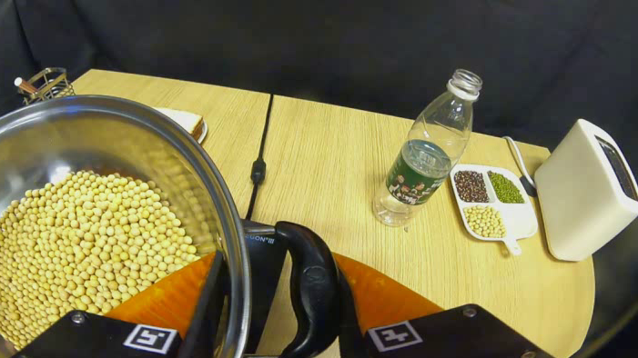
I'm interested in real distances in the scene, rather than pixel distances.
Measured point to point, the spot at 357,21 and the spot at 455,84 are 11.3 inches apart.
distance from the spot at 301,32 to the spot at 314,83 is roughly 4.0 inches
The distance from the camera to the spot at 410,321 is 3.1 inches.
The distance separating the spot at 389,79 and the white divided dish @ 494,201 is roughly 10.6 inches.
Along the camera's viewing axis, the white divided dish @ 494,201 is 13.0 inches out.
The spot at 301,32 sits 15.4 inches from the camera.
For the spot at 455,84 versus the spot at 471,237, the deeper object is the spot at 471,237.
